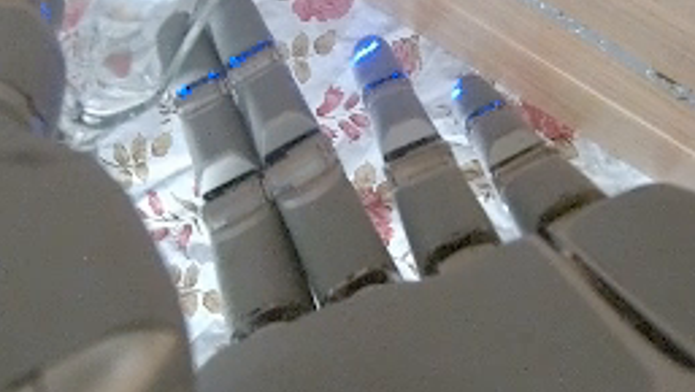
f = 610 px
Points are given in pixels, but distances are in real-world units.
the spot at [266, 6] distance from the spot at [531, 112] = 26.7cm
the spot at [593, 20] to the spot at [693, 74] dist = 4.9cm
the spot at [593, 20] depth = 27.6cm
the spot at [531, 112]/the spot at [509, 31] farther from lens = the spot at [531, 112]
the spot at [266, 6] camera depth = 56.9cm
distance the spot at [582, 12] to the spot at [425, 77] = 28.8cm
